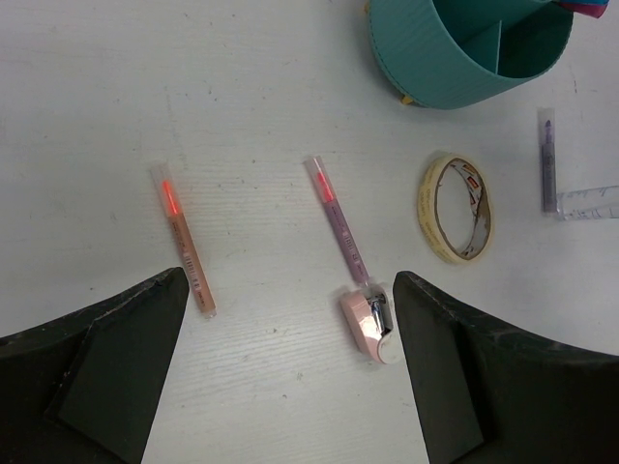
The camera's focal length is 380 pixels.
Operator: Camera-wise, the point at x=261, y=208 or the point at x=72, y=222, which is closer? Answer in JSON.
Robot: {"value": "point at x=72, y=222"}
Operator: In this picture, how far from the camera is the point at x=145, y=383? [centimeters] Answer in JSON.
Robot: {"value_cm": 11.3}
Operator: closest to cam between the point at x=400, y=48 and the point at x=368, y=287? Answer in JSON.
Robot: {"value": "point at x=400, y=48"}
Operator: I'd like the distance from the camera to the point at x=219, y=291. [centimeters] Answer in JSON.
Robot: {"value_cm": 29.5}
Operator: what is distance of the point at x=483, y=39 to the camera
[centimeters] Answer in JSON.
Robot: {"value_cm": 28.8}
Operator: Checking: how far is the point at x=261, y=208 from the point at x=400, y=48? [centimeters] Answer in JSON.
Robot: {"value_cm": 16.6}
